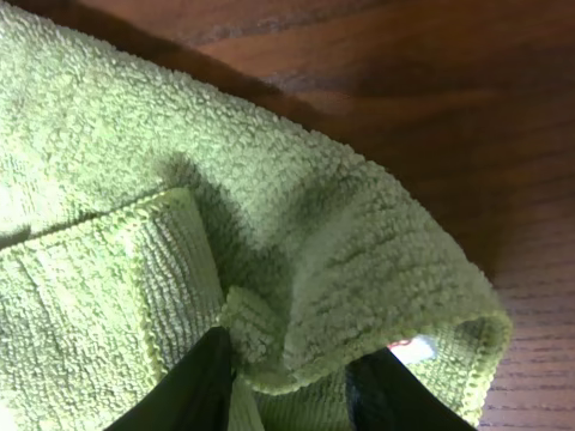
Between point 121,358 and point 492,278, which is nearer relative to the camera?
point 492,278

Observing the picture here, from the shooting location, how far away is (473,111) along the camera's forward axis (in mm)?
86

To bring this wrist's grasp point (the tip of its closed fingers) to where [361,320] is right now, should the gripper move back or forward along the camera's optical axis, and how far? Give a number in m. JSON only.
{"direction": "back", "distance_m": 0.019}

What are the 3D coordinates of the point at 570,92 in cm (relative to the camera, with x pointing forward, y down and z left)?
(8.0, -2.5, -5.8)

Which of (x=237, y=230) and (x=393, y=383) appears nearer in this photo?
(x=393, y=383)

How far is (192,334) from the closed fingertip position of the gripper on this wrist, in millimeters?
24

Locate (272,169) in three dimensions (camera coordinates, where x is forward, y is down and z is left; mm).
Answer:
(93, -11, 4)

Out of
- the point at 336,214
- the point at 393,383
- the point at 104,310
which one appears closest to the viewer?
the point at 393,383

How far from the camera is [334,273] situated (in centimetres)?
8.3

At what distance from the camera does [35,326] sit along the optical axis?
124 millimetres

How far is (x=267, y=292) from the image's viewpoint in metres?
0.099

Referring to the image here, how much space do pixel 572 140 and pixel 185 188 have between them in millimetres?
90

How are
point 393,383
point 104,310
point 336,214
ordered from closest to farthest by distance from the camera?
1. point 393,383
2. point 336,214
3. point 104,310

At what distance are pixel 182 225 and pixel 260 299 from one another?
0.091ft

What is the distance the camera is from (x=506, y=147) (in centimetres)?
8.6

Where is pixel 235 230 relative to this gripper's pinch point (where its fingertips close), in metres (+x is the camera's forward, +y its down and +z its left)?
(0.006, -0.031, 0.012)

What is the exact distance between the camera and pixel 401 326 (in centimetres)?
7.3

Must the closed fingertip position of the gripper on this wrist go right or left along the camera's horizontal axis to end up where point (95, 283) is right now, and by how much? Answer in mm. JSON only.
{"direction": "left", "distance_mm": 56}

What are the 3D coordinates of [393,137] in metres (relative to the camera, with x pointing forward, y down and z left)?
(0.093, -0.019, -0.025)

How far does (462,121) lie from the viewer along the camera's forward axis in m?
0.087

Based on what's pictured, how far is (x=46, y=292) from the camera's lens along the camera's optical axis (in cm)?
12.1

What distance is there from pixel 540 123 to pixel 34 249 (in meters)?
0.141

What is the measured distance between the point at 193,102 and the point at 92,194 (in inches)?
1.69

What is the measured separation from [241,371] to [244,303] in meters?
0.017

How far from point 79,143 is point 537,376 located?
0.449 ft

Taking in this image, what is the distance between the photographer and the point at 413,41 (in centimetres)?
8.5

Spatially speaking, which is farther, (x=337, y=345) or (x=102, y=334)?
(x=102, y=334)
